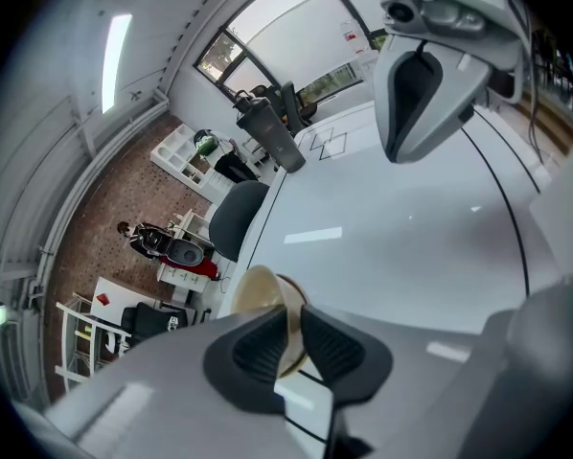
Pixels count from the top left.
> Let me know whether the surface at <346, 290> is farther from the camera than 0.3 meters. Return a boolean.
False
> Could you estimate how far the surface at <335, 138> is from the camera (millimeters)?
344 millimeters
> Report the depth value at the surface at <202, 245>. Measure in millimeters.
2618 millimeters
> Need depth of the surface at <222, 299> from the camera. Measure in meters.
1.689 meters
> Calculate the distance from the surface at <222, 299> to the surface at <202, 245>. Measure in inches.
53.9 inches
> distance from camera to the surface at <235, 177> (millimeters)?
2513 millimeters
